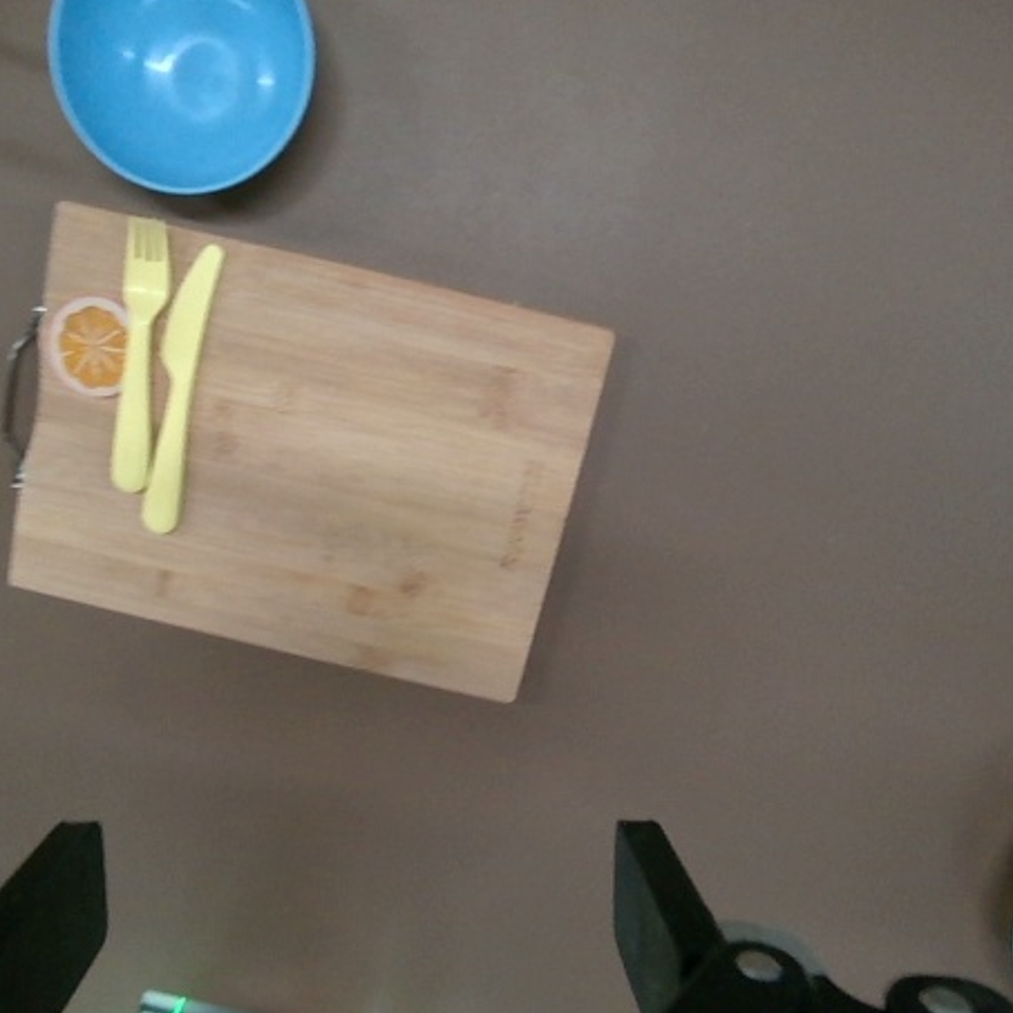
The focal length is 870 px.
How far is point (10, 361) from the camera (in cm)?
51.9
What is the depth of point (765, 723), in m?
0.556
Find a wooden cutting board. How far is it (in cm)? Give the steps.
Position in the image: (392, 425)
Edges: (38, 392), (564, 518)
Span in the image = √((564 − 38)² + (518 − 392)²) = 541 px
Actual span ≈ 32.2 cm
Distance from the camera = focal length × actual span / span in the image = 870 × 32.2 / 541 = 51.8 cm
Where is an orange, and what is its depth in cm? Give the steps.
Position in the image: (88, 329)
Edges: (82, 393), (90, 297)
Span in the image = √((90 − 82)² + (393 − 297)²) = 96 px
Actual span ≈ 5.5 cm
Distance from the camera = focal length × actual span / span in the image = 870 × 5.5 / 96 = 49.8 cm
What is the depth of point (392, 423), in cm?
51.3
